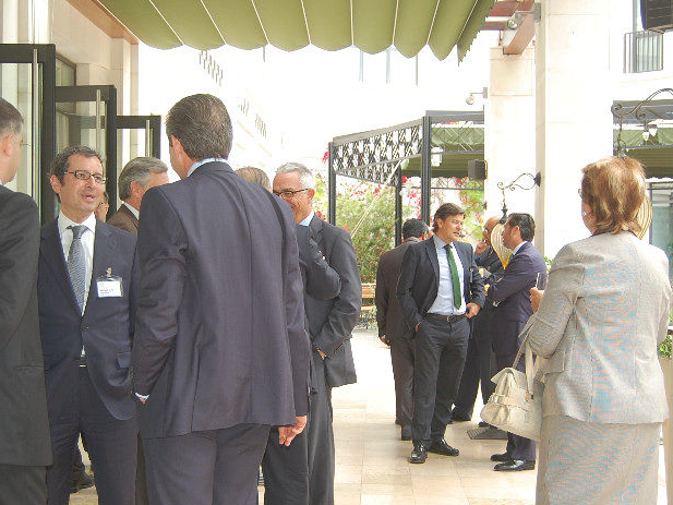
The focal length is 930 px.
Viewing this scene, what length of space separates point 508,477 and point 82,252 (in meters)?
3.81

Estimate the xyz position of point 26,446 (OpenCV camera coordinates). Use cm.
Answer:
(-90, 57, 266)

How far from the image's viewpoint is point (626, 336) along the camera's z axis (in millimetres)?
3039

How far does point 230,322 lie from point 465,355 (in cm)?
441

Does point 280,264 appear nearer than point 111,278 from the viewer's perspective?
Yes

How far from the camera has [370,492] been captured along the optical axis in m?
5.74

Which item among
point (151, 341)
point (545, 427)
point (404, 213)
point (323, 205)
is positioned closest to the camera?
point (151, 341)

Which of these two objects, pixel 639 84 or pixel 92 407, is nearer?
pixel 92 407

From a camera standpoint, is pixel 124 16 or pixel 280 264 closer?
pixel 280 264

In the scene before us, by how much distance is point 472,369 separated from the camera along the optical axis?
826 centimetres

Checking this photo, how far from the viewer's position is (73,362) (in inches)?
131

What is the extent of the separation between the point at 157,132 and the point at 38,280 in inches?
243

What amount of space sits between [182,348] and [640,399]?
4.84 feet

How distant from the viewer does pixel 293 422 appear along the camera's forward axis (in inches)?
109

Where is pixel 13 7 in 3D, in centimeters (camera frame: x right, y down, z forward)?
(-241, -183, 689)

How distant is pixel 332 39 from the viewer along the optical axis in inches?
308

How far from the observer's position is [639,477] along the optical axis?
3.07 metres

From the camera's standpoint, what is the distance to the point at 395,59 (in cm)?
3142

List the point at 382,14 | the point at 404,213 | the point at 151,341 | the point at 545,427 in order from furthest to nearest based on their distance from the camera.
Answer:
the point at 404,213 > the point at 382,14 > the point at 545,427 > the point at 151,341

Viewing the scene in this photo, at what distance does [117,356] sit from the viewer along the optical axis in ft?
10.8

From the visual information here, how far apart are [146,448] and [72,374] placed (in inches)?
30.5

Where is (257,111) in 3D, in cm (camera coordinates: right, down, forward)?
(-208, -372, 2468)

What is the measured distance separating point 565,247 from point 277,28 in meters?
4.89
